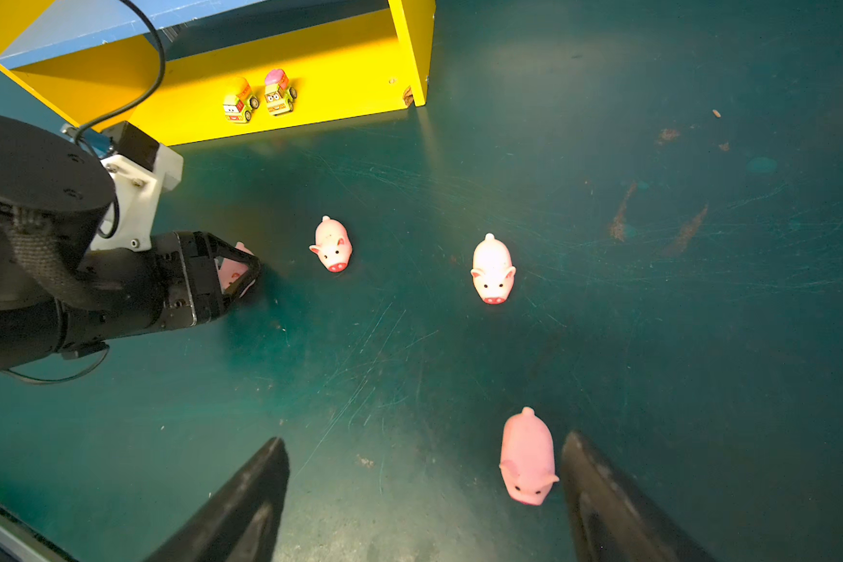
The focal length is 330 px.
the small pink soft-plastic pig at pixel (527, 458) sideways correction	7 centimeters to the right
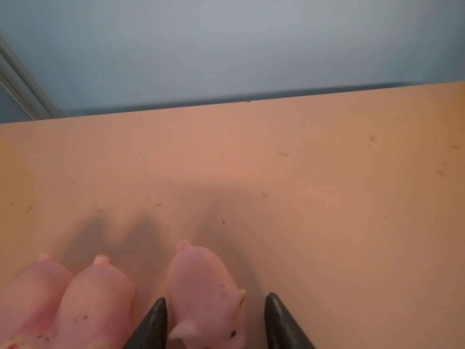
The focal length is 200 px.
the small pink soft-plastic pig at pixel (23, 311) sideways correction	8 centimeters to the left
